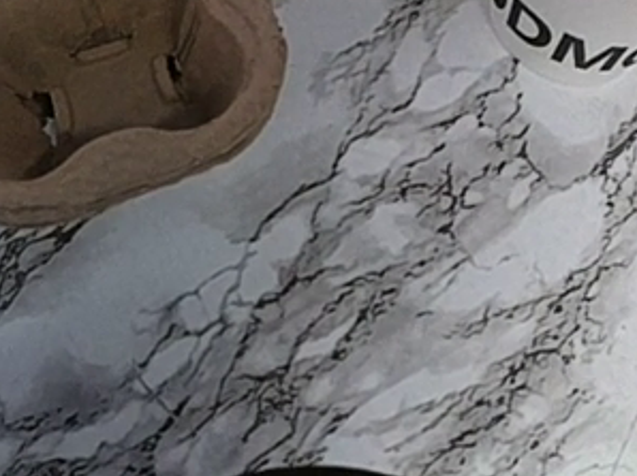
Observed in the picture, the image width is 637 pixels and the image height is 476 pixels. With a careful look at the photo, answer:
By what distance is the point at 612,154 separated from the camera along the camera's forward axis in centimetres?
24.6

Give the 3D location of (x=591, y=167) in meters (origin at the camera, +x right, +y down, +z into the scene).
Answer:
(0.096, -0.027, 0.243)

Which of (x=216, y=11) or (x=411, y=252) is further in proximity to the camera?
(x=411, y=252)

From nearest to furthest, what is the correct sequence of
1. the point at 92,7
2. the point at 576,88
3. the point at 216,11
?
1. the point at 216,11
2. the point at 92,7
3. the point at 576,88

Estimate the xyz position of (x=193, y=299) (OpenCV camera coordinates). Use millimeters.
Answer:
(-39, 19, 224)

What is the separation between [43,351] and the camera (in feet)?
0.713

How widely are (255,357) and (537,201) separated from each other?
10.8cm

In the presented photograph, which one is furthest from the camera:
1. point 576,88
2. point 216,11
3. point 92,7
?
point 576,88

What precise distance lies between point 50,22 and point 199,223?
3.42 inches

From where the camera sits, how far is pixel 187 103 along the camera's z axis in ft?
0.766

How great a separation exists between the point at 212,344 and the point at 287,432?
3.6 centimetres

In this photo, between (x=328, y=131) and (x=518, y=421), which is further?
(x=328, y=131)

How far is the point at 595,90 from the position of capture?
255mm

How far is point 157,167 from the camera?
0.598 feet

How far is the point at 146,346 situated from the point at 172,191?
0.174 feet

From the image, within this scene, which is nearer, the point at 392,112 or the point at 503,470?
the point at 503,470

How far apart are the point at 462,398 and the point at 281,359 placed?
0.057 meters

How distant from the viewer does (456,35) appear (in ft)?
0.860

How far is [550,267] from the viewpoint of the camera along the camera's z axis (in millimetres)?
229

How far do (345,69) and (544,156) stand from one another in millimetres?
76

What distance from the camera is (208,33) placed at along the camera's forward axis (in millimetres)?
207

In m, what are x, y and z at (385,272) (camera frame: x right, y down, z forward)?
(0.021, 0.011, 0.228)

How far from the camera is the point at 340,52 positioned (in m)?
0.258
